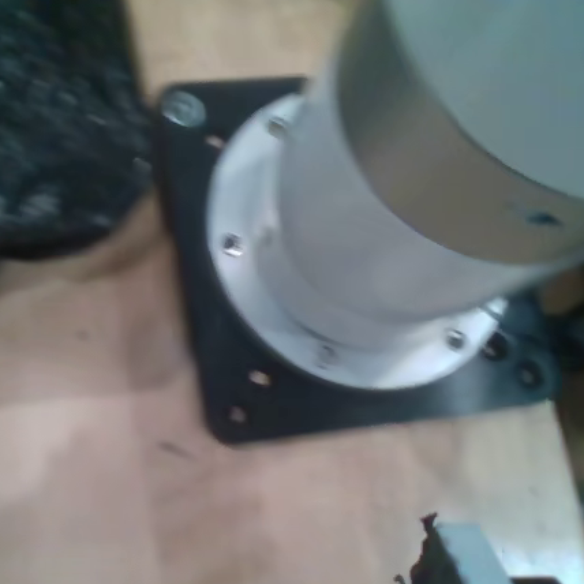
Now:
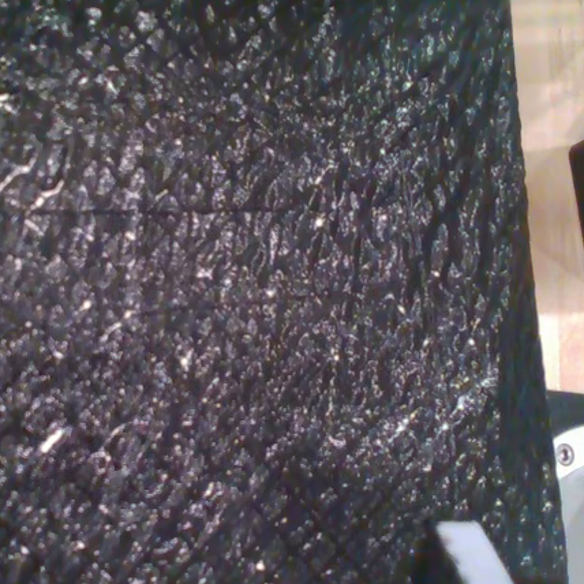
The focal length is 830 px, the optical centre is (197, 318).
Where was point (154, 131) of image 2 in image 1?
out of view
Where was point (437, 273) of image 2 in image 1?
out of view
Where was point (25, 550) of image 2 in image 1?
out of view
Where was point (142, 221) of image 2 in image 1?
out of view
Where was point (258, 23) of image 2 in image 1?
out of view
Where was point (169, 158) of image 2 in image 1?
out of view
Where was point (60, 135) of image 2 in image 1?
out of view
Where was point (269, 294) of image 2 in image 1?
out of view
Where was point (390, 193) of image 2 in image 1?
out of view
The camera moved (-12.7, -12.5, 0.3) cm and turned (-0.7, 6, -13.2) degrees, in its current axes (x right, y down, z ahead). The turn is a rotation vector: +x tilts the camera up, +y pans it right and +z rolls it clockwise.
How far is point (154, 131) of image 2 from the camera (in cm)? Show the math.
Match in image 1: out of view, so can't triangulate
Depth ≈ 21.3 cm
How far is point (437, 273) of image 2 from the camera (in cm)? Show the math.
Match in image 1: out of view, so can't triangulate
Depth ≈ 23.1 cm
